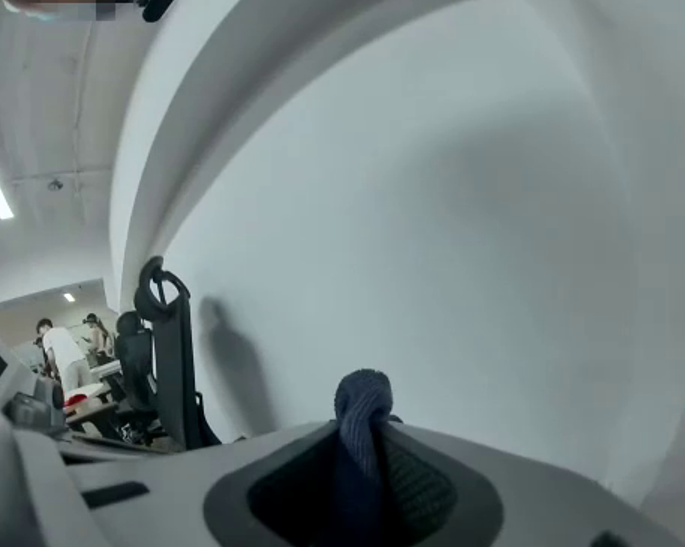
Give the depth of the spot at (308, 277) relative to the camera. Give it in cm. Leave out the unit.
44.2
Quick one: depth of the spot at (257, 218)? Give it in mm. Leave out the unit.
516
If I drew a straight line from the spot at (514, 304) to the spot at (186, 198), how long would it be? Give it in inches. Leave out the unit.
39.9
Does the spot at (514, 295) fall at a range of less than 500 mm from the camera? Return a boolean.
True
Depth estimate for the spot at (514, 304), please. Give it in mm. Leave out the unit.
240
